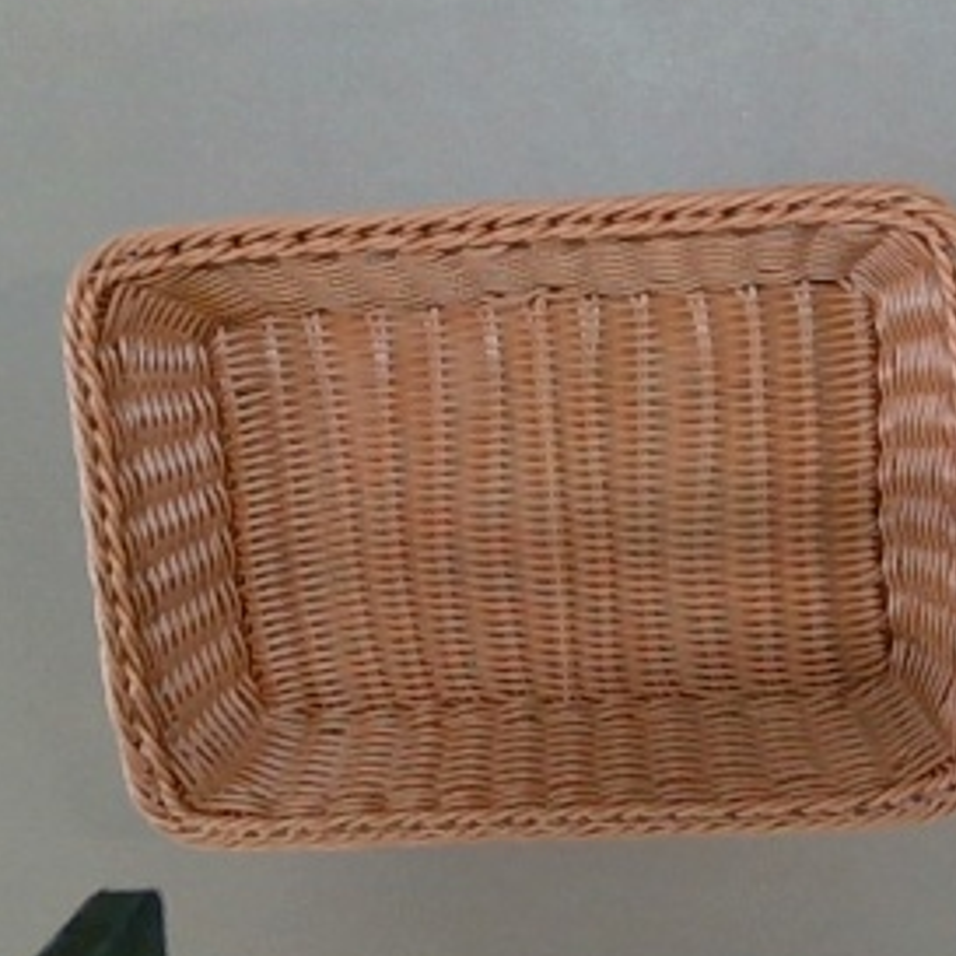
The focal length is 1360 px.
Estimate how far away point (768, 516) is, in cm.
56.1
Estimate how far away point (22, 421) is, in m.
0.578
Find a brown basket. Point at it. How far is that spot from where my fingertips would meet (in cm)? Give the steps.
Where the fingertips would meet: at (570, 920), depth ≈ 16.4 cm
Brown basket: at (509, 516), depth ≈ 56.7 cm
Ahead = object depth - fingertip depth = 56.7 - 16.4 = 40.3 cm
Right of the fingertips ≈ -5.0 cm
Down from the fingertips ≈ -1.7 cm
Straight-line distance = √(ahead² + right² + down²) = √(40.3² + (-5.0)² + (-1.7)²) = 40.6 cm
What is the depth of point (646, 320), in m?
0.552
